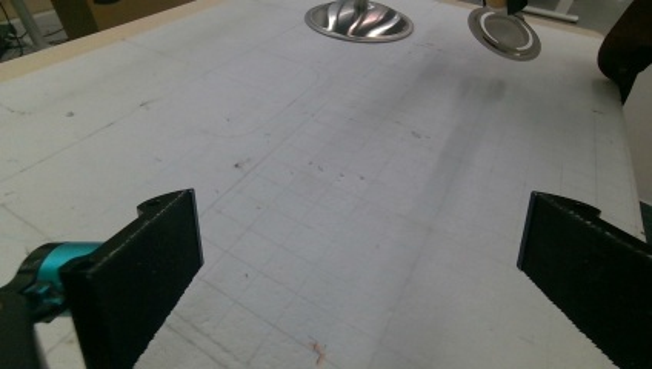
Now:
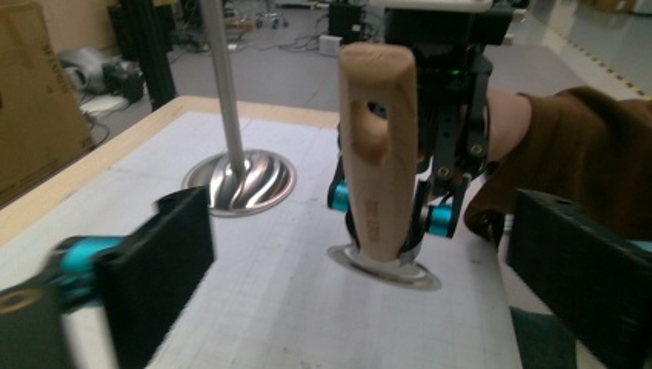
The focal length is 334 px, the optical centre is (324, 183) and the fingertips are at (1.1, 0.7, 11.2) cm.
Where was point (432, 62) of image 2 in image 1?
out of view
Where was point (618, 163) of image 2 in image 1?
out of view
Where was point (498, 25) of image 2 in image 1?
out of view
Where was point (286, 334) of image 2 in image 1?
[398, 114]
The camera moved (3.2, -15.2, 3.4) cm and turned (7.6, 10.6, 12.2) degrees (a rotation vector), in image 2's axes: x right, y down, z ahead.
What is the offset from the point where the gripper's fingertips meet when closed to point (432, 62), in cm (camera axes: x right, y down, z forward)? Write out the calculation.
In image 1: out of view, so can't triangulate
Depth by eye ~ 19.3 cm
Right of the camera = (x - centre x) * depth / focal length = (432 - 324) * 19.3 / 334 = 6.2 cm
Down from the camera = (y - centre y) * depth / focal length = (62 - 183) * 19.3 / 334 = -7.0 cm
Offset = (right, down, depth) - fingertips = (6.2, -7.0, 19.3) - (1.1, 0.7, 11.2) = (5.1, -7.7, 8.1) cm
If I closed now, would that point be between the fingertips? no
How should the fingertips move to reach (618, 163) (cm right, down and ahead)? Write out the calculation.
In image 1: out of view, so can't triangulate
Depth by eye ~ 25.4 cm
Right of the camera ~ 22.6 cm
Down from the camera ~ -1.5 cm
Offset = (right, down, depth) - fingertips = (22.6, -1.5, 25.4) - (1.1, 0.7, 11.2) = (21.5, -2.2, 14.2) cm
If I closed now, would that point be between the fingertips? no
